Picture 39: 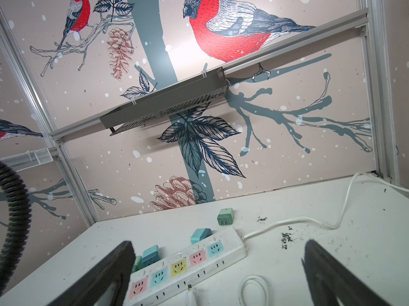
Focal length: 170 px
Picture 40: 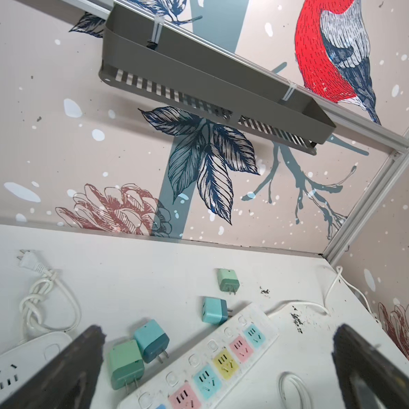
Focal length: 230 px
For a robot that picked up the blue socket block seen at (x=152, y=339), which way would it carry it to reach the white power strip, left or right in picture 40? left
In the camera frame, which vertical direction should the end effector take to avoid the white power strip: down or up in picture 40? up
